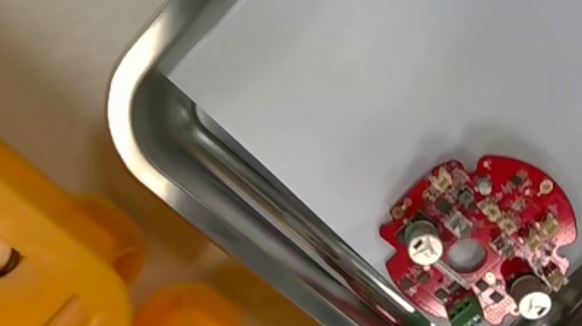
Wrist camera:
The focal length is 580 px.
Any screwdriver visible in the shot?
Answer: No, none visible.
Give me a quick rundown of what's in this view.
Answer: A shiny metal tray with a white lining holds a roundish red circuit board populated with small components, at the lower right. The tray rests on a pale surface. Blurry yellow-orange parts show at the lower left.
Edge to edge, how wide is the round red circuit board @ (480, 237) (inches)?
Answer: 3.6 inches.
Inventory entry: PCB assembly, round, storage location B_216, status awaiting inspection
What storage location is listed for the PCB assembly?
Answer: B_216
